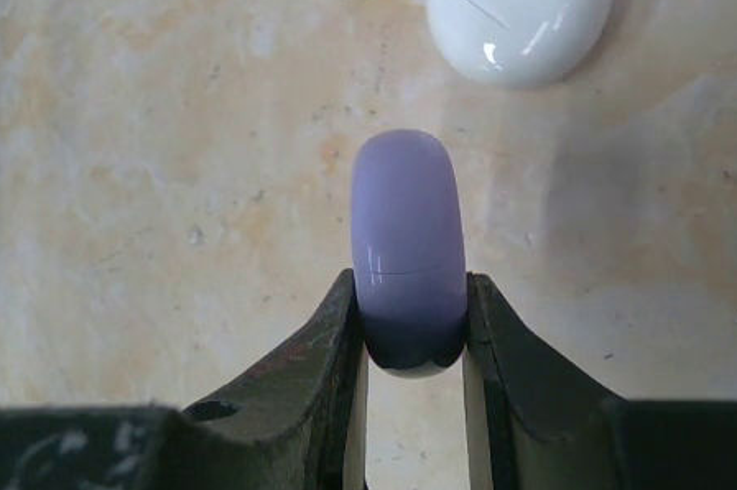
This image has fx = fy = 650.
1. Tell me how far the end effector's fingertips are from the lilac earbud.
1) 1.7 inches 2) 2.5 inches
1)
